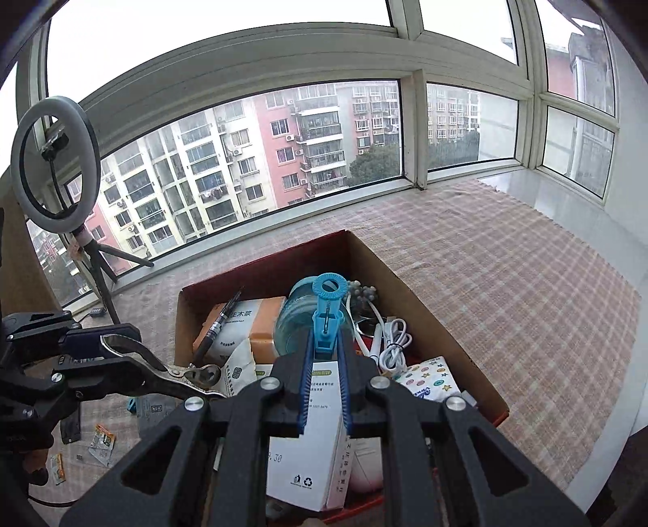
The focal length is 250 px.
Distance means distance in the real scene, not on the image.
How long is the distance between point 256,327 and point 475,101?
0.935m

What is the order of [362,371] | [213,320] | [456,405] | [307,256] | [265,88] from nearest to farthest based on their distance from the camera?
[456,405] → [362,371] → [213,320] → [307,256] → [265,88]

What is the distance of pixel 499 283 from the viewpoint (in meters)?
0.342

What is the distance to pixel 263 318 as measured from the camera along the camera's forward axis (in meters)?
0.272

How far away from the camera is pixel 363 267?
1.109ft

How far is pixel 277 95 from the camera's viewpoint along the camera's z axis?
425 mm

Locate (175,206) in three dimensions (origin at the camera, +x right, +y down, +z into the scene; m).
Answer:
(-0.338, -0.144, 0.476)

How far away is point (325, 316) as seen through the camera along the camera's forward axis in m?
0.128

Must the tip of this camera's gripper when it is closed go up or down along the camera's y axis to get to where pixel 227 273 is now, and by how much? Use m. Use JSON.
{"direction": "up", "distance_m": 0.032}

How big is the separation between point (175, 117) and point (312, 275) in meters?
0.407

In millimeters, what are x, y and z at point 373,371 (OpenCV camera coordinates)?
(18, 38, 87)

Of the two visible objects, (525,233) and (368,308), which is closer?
(368,308)

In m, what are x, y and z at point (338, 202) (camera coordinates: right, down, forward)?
(0.033, -0.165, 0.594)

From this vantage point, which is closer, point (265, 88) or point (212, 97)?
point (212, 97)

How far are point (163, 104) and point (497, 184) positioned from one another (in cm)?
93.0

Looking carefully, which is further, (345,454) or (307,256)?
(307,256)

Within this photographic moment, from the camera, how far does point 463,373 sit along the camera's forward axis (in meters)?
0.182

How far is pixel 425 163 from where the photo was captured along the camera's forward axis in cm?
59.3

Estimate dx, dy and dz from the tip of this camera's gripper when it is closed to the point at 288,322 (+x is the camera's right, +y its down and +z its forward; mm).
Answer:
(-34, 12, 96)

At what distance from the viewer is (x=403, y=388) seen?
0.247 feet

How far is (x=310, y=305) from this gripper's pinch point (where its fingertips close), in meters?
0.095

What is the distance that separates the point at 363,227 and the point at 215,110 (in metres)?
0.405

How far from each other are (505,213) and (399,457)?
2.190ft

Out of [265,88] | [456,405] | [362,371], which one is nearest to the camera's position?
[456,405]

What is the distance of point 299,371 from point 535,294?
0.424m

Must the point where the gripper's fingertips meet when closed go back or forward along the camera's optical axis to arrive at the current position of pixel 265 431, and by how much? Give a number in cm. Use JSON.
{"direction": "back", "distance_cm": 6.7}

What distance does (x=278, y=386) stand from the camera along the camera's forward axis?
0.250ft
